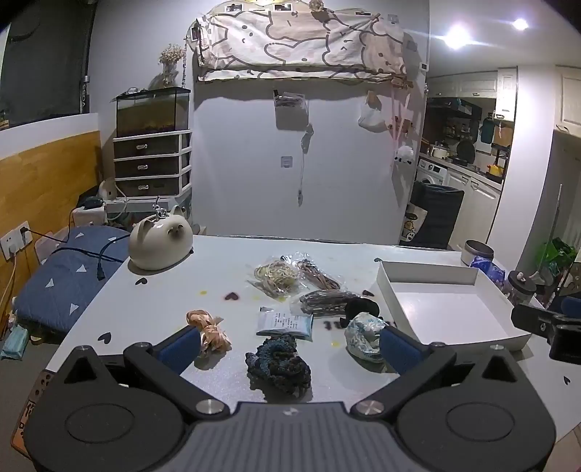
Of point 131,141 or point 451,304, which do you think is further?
point 131,141

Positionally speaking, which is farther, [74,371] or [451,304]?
[451,304]

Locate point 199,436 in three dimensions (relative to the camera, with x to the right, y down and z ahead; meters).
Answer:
(-0.020, 0.038, 0.049)

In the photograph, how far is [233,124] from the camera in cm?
114.5

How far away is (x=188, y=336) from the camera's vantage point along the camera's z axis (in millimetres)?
122

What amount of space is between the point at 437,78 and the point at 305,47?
259.1cm

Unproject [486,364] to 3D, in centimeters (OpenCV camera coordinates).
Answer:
(6.4, 3.2, 6.6)

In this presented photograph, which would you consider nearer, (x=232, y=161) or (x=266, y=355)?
(x=266, y=355)

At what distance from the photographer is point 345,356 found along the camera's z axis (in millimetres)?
427

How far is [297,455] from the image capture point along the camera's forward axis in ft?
0.146

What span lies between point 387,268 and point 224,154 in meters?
0.985

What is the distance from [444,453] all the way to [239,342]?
1.393ft

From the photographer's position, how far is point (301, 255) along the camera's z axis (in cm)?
71.2

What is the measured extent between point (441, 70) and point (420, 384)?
11.115 feet

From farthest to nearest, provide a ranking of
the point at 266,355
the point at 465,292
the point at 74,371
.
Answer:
the point at 465,292 > the point at 266,355 > the point at 74,371

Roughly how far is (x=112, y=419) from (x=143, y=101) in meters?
1.262

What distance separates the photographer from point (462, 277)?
630 millimetres

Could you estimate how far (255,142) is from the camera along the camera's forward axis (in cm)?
119.9

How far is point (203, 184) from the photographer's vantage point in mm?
1294

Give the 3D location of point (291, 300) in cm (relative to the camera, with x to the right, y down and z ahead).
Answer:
(0.3, 7.0, 54.8)

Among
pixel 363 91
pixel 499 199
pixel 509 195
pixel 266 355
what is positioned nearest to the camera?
pixel 266 355

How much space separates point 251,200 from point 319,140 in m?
0.456

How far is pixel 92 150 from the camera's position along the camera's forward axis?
104.8 cm
